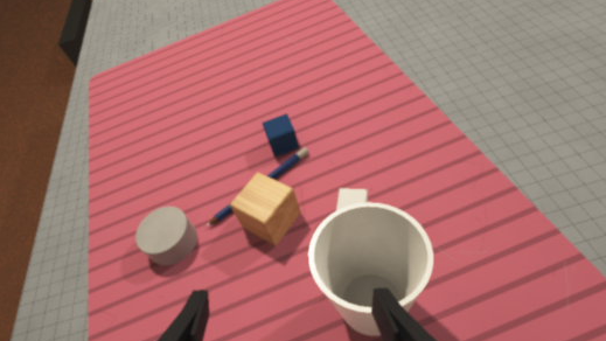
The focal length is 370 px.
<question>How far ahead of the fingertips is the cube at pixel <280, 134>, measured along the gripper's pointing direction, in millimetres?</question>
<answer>241 mm</answer>
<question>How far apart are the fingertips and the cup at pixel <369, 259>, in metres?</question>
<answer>0.129 m</answer>
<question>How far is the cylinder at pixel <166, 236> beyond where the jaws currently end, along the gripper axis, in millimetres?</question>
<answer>170 mm</answer>
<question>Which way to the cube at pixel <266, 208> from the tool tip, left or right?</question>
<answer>left</answer>
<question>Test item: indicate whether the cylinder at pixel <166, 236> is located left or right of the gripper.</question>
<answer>left</answer>
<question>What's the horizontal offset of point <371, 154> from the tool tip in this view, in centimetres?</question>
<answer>right: 10.0 cm</answer>
